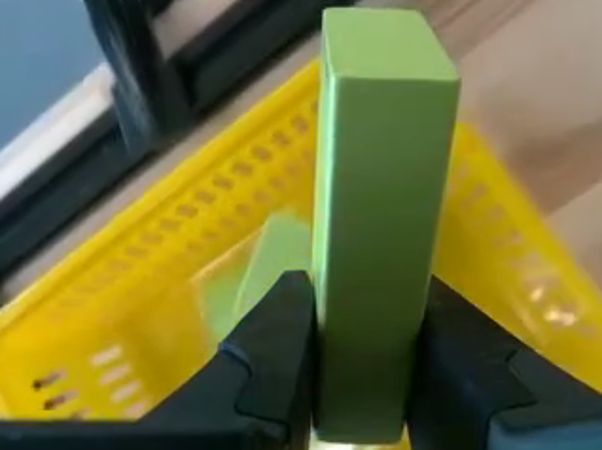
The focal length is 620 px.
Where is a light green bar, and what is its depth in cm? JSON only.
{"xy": [375, 210], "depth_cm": 7.6}
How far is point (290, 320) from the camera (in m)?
0.084
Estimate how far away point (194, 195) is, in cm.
17.6
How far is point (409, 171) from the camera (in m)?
0.074
